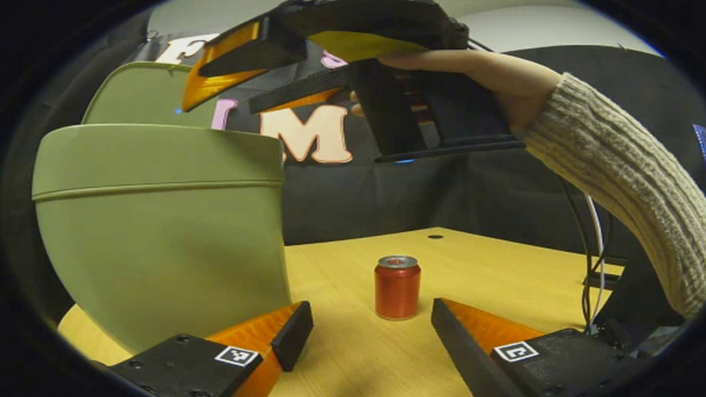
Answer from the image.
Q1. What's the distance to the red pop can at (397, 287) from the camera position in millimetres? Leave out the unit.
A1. 281

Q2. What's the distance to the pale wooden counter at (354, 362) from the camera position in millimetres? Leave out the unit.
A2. 205

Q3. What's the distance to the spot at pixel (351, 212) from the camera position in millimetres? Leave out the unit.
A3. 896

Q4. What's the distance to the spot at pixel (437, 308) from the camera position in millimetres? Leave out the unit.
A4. 134

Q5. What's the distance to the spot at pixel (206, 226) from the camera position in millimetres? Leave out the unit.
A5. 142

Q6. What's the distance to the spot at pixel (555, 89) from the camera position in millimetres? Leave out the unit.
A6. 89

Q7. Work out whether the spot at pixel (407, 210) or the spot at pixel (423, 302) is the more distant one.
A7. spot at pixel (407, 210)

